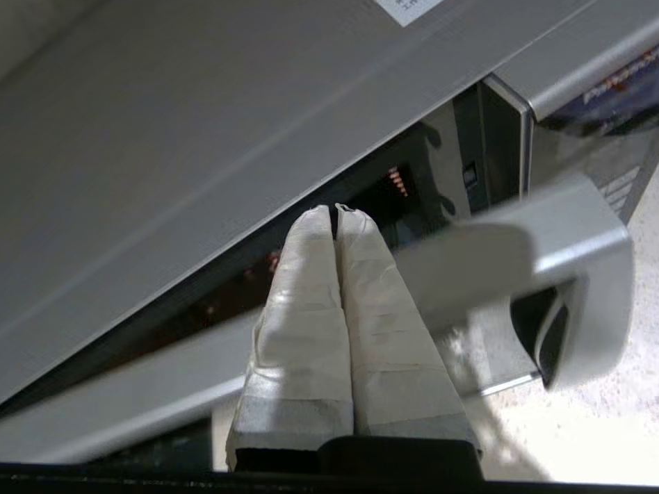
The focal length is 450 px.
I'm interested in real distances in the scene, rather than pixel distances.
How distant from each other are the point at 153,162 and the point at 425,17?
167 mm

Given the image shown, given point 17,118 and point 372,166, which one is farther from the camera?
point 17,118

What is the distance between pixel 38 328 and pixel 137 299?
0.070 meters

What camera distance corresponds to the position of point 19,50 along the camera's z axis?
405 mm

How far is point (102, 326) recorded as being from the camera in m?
0.217

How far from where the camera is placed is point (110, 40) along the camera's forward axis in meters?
0.345

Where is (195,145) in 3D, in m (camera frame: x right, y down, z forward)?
(-0.076, -0.058, 0.249)

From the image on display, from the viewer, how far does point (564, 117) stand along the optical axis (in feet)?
0.646

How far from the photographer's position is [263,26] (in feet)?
0.895

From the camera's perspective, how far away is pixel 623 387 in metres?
0.380

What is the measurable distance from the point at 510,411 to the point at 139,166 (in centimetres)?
35.7

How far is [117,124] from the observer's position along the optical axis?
0.290 m

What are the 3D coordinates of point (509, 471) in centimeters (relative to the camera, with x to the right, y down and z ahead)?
(14.9, 18.7, 38.4)

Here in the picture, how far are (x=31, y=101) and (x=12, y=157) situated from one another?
0.199 ft

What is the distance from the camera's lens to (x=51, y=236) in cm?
26.6

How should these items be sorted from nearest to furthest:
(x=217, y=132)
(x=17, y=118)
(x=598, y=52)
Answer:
(x=598, y=52) → (x=217, y=132) → (x=17, y=118)

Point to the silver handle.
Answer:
(545, 249)

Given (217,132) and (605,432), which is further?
(605,432)
